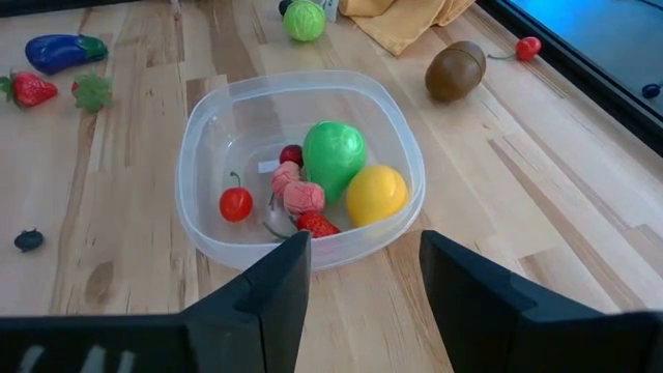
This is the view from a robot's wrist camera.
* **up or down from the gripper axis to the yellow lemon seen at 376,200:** Down.
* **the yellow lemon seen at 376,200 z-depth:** 22.8 centimeters.
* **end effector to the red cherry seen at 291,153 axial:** 16.4 centimeters.
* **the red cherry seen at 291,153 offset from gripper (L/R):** Left: 4.8 centimeters.
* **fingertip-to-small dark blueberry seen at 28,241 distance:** 27.1 centimeters.
